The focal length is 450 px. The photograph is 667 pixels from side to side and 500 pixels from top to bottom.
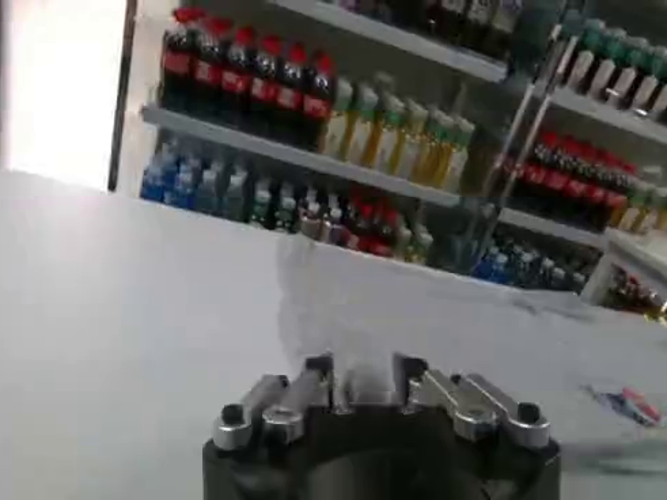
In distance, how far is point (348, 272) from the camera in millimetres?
451

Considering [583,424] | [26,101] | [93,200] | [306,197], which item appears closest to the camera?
[583,424]

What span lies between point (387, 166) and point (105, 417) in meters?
1.119

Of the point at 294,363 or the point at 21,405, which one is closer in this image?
the point at 21,405

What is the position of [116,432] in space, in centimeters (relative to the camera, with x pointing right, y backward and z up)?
(-10.4, -21.4, -8.8)

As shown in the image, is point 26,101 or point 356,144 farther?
point 26,101

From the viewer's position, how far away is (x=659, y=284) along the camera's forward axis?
105.9 cm

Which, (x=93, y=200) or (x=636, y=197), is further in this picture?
(x=636, y=197)

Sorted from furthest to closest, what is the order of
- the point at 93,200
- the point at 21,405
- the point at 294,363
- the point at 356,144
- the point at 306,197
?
the point at 306,197, the point at 356,144, the point at 93,200, the point at 294,363, the point at 21,405

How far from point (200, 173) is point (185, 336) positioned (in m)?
1.044

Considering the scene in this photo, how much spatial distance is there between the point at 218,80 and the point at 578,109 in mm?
1000

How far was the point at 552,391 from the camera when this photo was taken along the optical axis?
36.0cm

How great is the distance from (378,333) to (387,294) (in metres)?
0.075

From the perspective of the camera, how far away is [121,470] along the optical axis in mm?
197

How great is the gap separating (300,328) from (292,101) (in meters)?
0.943

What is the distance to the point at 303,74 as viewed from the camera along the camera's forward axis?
1.167m

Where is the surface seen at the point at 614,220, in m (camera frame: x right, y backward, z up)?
(0.899, -1.412, 0.093)

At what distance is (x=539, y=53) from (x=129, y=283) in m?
1.123

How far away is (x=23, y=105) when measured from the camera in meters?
1.676

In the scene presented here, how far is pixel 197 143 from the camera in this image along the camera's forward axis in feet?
4.586

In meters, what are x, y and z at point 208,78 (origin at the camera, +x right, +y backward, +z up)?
(-0.312, -1.125, 0.429)

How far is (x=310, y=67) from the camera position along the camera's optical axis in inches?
46.15

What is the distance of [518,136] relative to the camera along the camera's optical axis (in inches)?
45.37
